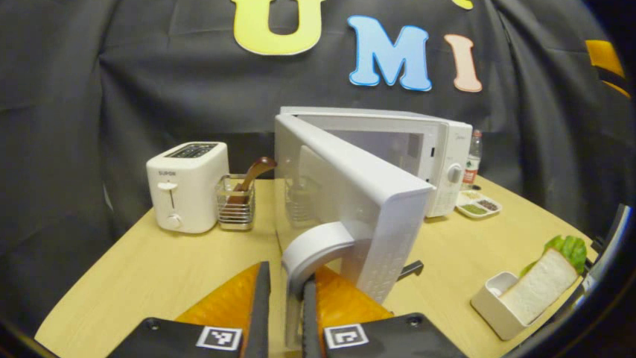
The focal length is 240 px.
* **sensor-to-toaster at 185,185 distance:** 40.4 centimetres.
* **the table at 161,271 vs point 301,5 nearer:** The table at 161,271.
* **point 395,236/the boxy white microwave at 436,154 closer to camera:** Point 395,236.
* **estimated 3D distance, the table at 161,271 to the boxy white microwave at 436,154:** 60.9 centimetres.
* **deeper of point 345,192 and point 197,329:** Point 345,192.
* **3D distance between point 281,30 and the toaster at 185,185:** 66.2 centimetres.
